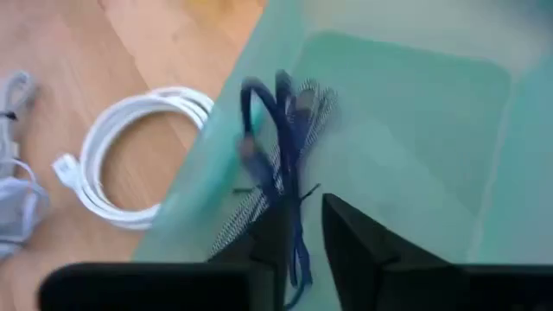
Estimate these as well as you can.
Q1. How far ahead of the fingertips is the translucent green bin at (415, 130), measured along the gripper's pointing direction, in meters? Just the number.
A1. 0.113

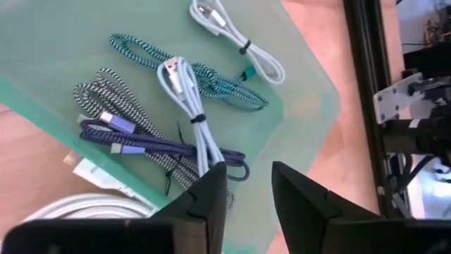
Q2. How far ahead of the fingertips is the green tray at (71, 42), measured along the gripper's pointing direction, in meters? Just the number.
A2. 0.079

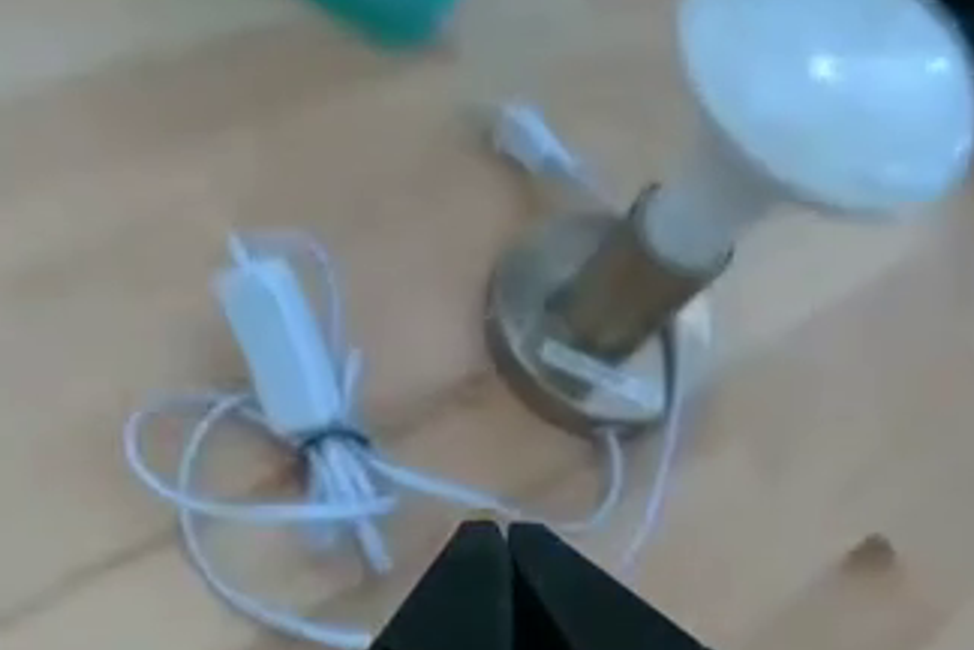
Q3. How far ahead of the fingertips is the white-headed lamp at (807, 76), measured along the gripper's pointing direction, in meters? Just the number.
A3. 0.179

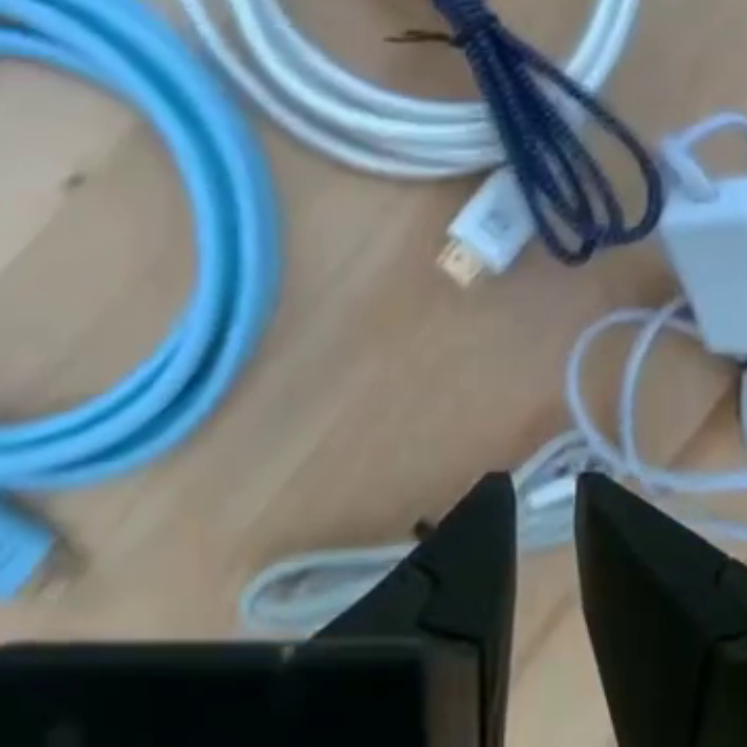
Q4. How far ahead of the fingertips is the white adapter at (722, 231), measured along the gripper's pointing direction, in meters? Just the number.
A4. 0.073

